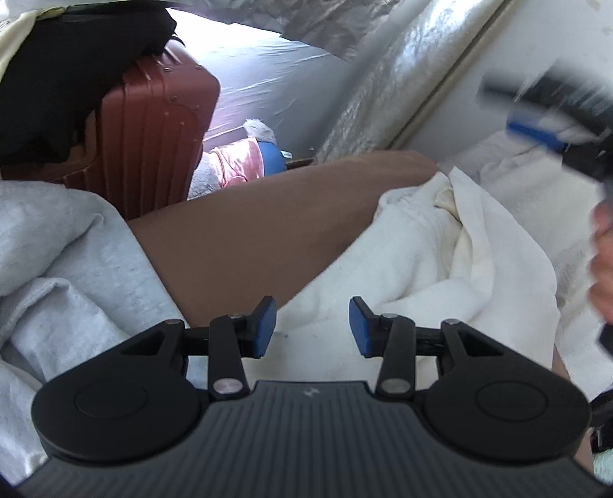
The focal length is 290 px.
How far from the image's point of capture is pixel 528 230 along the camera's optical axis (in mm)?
571

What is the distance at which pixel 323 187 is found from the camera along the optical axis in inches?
10.92

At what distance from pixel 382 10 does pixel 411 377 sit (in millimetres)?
755

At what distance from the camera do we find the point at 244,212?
22.2cm

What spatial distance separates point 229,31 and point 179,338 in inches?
21.87

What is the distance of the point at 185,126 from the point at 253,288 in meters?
0.165

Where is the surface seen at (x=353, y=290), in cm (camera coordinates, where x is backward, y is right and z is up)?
(-19.7, 3.0, -3.3)

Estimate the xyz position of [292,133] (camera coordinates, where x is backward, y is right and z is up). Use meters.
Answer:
(-0.871, -0.055, 0.355)

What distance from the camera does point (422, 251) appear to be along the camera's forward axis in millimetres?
225

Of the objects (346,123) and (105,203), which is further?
(346,123)

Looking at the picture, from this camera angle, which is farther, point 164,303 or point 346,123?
point 346,123

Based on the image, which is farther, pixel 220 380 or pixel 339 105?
pixel 339 105

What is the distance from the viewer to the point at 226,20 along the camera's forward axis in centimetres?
30.3

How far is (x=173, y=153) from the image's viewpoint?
0.252m

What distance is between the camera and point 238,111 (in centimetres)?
63.8

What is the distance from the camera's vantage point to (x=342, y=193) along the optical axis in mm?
283

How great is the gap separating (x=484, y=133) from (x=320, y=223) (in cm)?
88.1

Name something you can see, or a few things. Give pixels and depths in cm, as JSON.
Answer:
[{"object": "pink garment", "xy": [241, 161], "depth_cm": 62.3}, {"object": "crinkled silvery sheet", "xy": [402, 77], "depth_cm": 67.9}, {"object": "crumpled white garment", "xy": [422, 261], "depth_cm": 22.2}, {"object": "grey garment", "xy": [69, 268], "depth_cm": 12.9}, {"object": "red-brown suitcase", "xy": [153, 126], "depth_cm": 20.6}]
